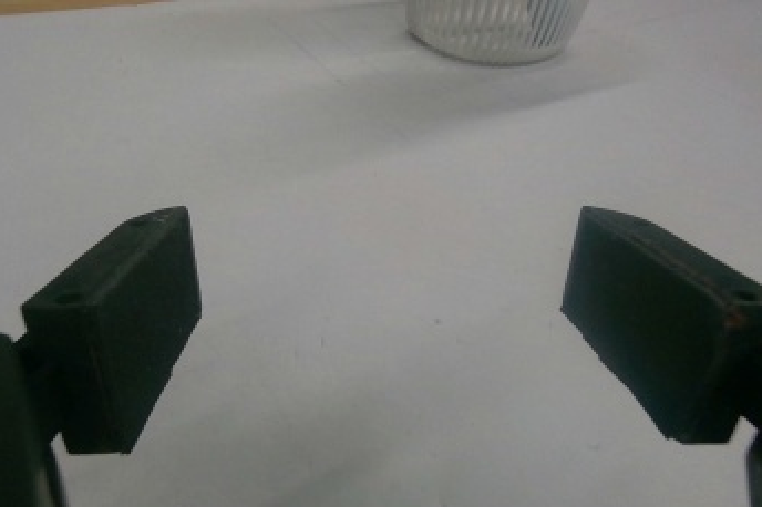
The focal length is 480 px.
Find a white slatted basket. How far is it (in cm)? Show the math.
Location: (497, 32)
Opposite edges: (410, 32), (572, 32)
Size in pixels = 572 - 410 = 162 px
Real size ≈ 11.1 cm
Distance = focal length * real size / size in pixels = 480 * 11.1 / 162 = 32.9 cm
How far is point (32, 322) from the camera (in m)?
0.07
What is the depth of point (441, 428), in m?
0.14
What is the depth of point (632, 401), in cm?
15.9
